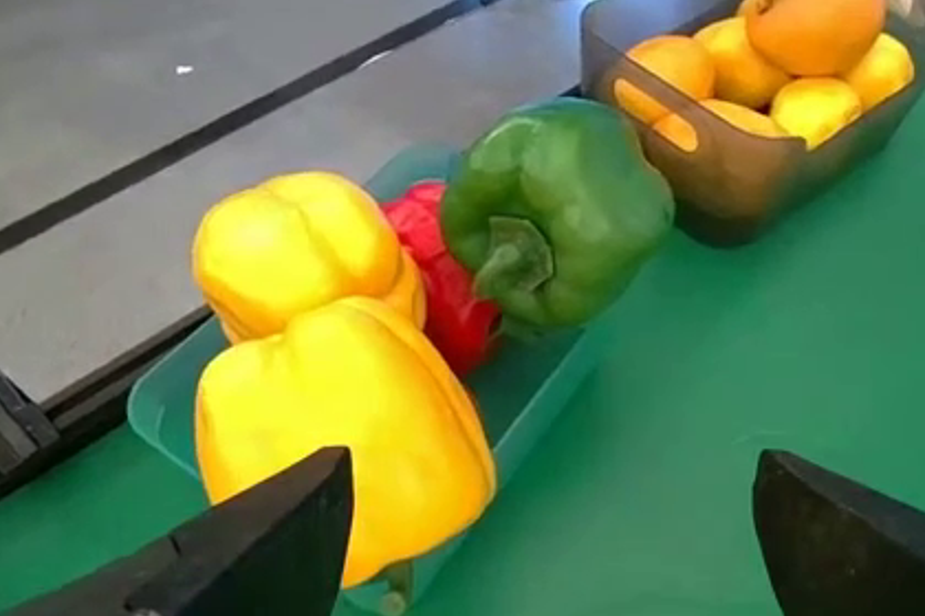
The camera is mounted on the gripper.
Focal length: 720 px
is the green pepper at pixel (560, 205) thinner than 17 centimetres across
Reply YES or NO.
YES
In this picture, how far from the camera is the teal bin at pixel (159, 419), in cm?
26
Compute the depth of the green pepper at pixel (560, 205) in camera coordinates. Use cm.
23
